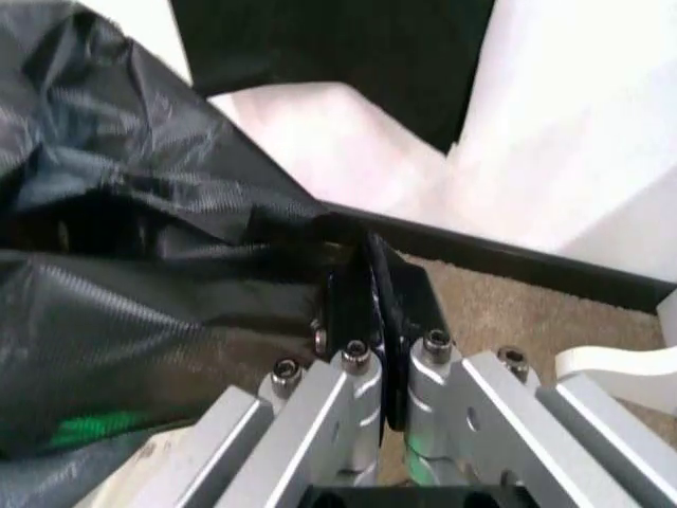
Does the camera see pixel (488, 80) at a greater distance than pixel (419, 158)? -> No
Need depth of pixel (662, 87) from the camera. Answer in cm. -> 30.7
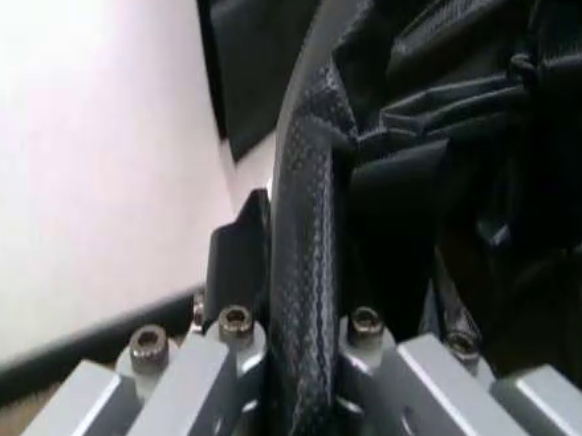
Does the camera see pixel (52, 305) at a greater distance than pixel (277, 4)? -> Yes
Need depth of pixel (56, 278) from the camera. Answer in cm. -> 43.1
